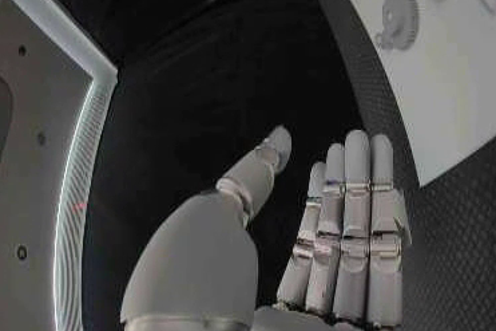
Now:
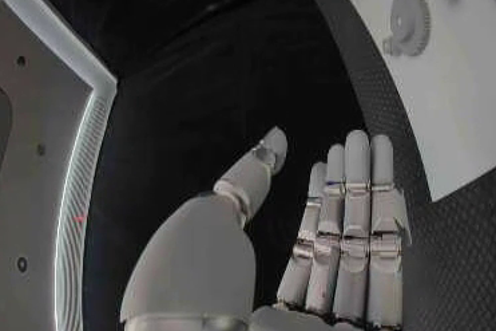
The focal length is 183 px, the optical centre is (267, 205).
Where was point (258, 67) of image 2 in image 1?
[259, 59]
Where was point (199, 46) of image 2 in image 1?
[200, 37]
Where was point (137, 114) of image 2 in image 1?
[137, 104]
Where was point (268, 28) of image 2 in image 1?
[268, 21]
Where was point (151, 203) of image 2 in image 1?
[151, 191]
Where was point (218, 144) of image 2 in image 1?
[218, 133]
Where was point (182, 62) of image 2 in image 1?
[183, 52]
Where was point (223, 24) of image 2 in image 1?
[225, 16]
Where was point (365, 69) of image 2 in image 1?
[361, 62]
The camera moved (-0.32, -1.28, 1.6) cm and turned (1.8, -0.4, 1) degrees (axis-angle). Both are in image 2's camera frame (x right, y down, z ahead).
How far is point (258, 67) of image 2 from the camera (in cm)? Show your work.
Same point in image 1: (259, 59)
Lens distortion: too large to triangulate
Estimated depth ≈ 87.6 cm
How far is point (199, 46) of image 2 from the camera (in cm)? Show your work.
Same point in image 1: (200, 37)
Lens distortion: too large to triangulate
Estimated depth ≈ 113.8 cm
